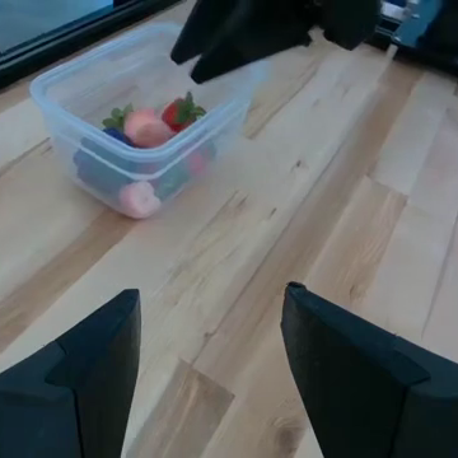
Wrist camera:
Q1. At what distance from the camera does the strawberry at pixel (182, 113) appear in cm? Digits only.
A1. 39

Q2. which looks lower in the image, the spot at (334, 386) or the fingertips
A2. the spot at (334, 386)

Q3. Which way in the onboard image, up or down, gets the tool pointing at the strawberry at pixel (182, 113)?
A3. up

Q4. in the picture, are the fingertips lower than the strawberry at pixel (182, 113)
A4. yes

